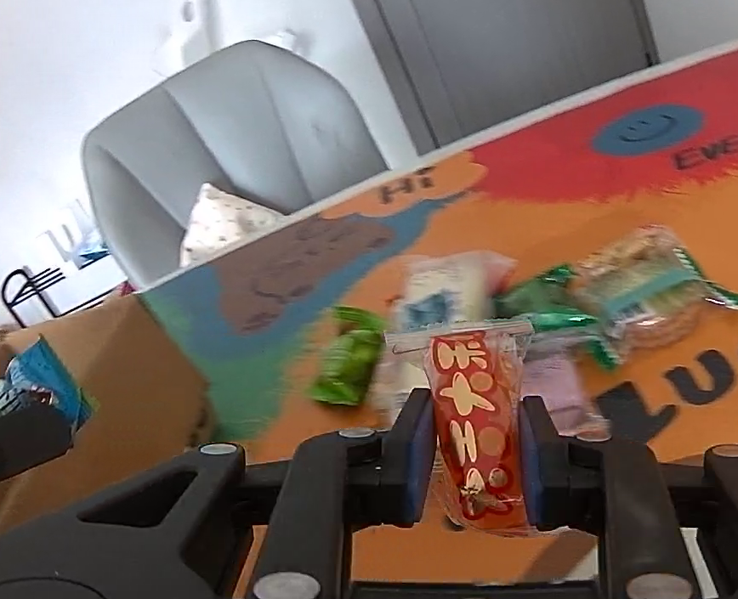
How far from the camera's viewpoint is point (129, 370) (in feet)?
1.08

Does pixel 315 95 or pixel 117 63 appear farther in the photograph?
pixel 117 63

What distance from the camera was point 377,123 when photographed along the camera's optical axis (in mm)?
2015

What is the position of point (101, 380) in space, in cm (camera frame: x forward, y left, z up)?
(31.0, 14.1, -4.3)

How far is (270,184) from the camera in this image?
1.05 metres

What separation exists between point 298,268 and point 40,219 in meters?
2.08

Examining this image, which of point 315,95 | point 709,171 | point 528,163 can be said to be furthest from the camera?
point 315,95

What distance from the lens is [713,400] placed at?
0.24m

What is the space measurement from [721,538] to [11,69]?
94.72 inches

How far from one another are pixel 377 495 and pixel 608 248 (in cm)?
27.9

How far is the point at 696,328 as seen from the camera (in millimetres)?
280

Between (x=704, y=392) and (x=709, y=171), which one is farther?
(x=709, y=171)

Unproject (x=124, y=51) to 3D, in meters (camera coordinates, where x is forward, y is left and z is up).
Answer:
(1.879, 0.835, 0.790)

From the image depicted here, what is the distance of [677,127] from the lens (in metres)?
0.45

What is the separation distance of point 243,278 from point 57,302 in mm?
2143

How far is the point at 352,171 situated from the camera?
1.04 m

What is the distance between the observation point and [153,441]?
0.33 m

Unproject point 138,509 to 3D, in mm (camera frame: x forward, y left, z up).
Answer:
(83, 33, -30)

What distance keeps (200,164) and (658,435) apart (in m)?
0.91

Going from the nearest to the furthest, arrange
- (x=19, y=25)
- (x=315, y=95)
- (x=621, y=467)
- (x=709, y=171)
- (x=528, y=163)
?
(x=621, y=467), (x=709, y=171), (x=528, y=163), (x=315, y=95), (x=19, y=25)

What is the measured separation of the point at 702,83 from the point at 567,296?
32.7 cm

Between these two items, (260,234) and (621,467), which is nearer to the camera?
(621,467)

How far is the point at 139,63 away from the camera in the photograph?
1.90 meters
